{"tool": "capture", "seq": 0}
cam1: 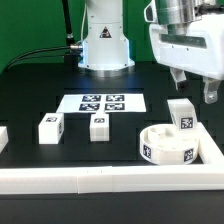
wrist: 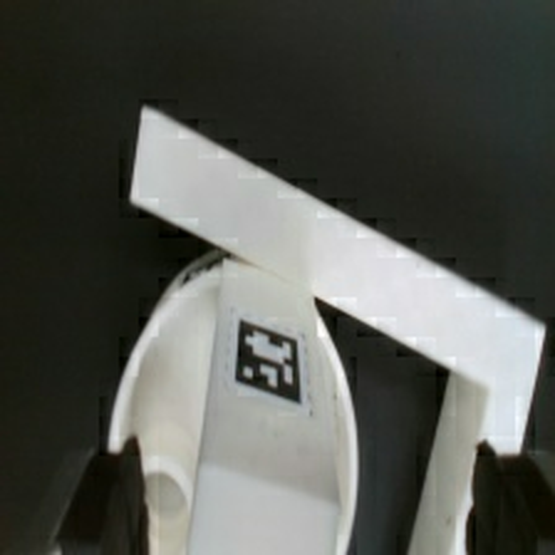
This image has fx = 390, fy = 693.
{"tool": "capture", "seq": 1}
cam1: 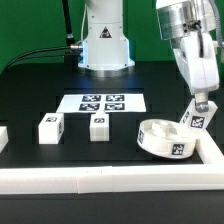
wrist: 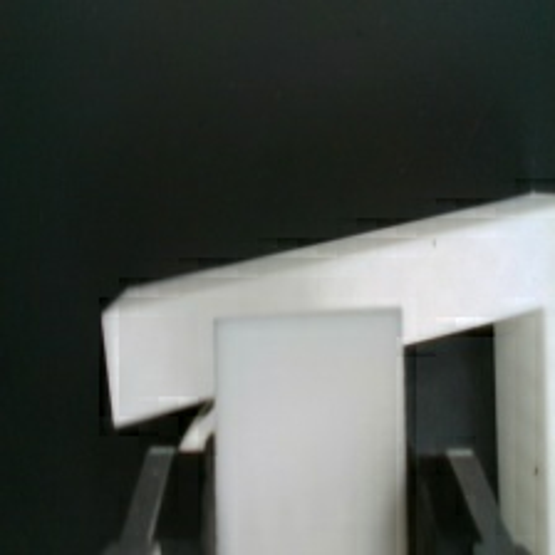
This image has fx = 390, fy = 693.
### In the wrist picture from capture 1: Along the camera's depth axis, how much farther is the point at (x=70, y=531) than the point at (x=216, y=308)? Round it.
approx. 3 centimetres

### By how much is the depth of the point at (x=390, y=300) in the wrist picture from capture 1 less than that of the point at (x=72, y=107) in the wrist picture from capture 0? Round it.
3 centimetres

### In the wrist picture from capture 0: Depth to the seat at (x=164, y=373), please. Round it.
approx. 17 centimetres

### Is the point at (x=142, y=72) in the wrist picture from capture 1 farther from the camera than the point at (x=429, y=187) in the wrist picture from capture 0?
no

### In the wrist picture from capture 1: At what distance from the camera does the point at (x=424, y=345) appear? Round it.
approx. 17 centimetres

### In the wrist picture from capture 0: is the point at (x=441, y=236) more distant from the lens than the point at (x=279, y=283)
yes

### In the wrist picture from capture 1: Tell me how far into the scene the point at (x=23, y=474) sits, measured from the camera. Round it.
approx. 15 centimetres

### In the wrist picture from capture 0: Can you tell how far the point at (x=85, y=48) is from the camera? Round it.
approx. 17 centimetres

